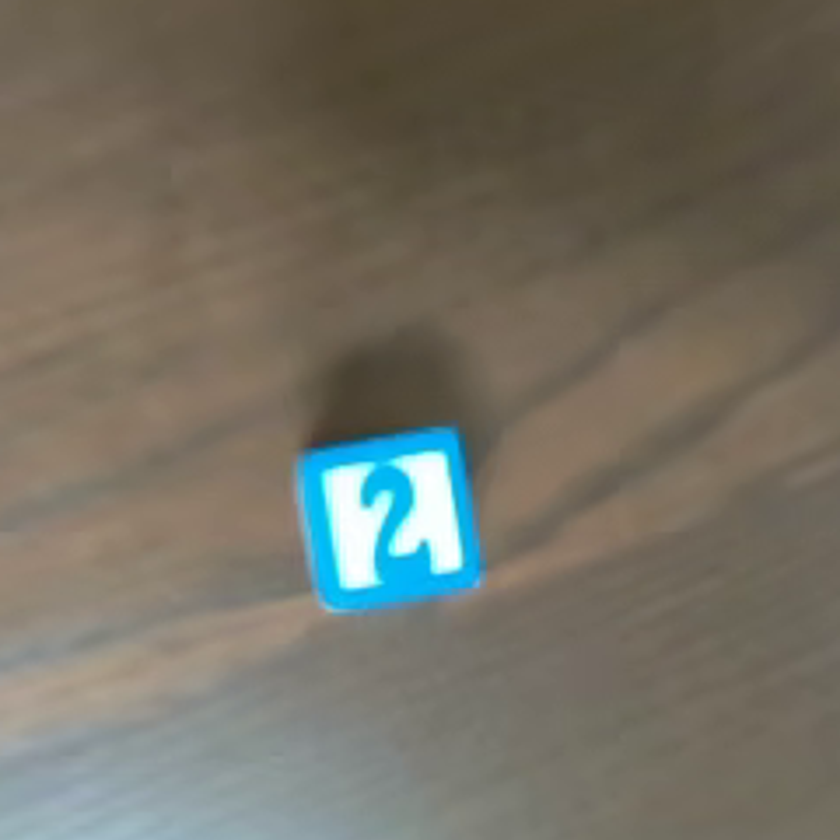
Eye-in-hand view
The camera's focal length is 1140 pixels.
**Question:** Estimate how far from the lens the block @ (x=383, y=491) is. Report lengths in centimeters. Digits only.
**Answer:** 20.8

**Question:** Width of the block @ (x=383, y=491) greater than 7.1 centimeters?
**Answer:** no

